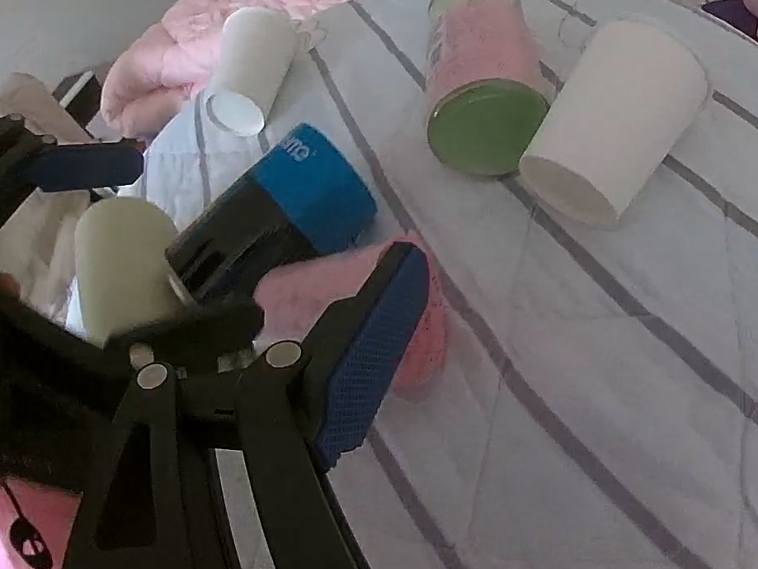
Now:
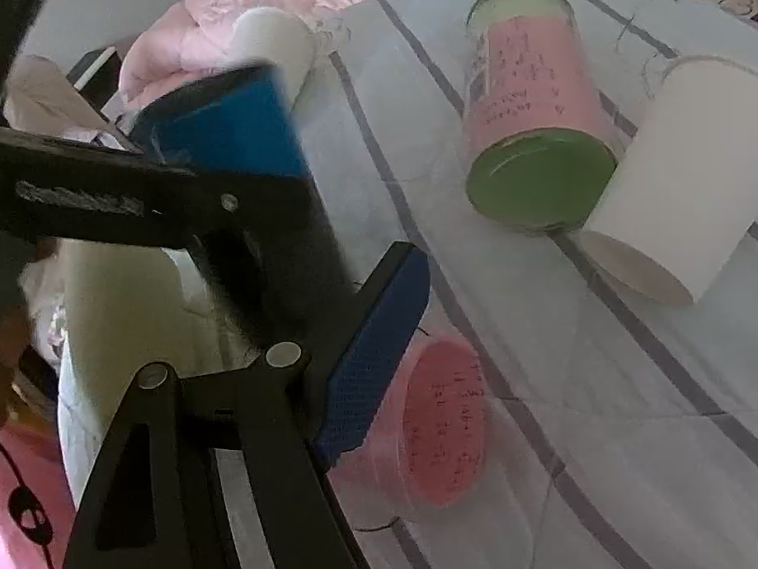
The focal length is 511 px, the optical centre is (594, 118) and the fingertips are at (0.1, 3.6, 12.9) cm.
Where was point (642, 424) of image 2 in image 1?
[578, 325]
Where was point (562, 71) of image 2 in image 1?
[506, 39]
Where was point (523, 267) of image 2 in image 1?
[476, 204]
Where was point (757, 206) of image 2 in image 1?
[669, 139]
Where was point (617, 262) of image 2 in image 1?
[553, 191]
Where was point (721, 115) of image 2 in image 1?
[629, 61]
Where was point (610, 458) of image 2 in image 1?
[551, 354]
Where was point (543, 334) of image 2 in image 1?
[493, 256]
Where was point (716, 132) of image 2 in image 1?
[626, 75]
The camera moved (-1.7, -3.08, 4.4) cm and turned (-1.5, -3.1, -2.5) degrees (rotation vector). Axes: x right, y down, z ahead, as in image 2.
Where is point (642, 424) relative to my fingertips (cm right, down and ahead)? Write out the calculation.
In image 1: (578, 325)
Lens distortion: too large to triangulate
Estimated depth ≈ 16.2 cm
Right of the camera ≈ 1.8 cm
Down from the camera ≈ 11.2 cm
Offset = (right, down, depth) - fingertips = (1.8, 11.2, 16.2) - (0.1, 3.6, 12.9) = (1.7, 7.6, 3.3) cm
If I closed now, would that point be between the fingertips? no
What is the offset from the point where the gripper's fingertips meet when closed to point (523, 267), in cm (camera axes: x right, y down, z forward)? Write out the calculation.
In image 1: (476, 204)
Lens distortion: small
Without the rotation = (476, 204) rotated by (1.5, 3.1, 2.5) degrees = (502, 185)
Parallax in y = 185 - 267 = -82 px
Pixels from centre = 185 - 118 = 67 px
Depth = (focal length × move down - pixels from centre × move ahead) / parallax = (511 × (-3.08) - 67 × 4.4) / (-82) = (-1573.88 - 294.8) / (-82) = -1868.68 / (-82) = 22.8 cm
Right of the camera ≈ -3.3 cm
Down from the camera ≈ 6.9 cm
Offset = (right, down, depth) - fingertips = (-3.3, 6.9, 22.8) - (0.1, 3.6, 12.9) = (-3.4, 3.3, 9.9) cm
If I closed now, would that point be between the fingertips? no
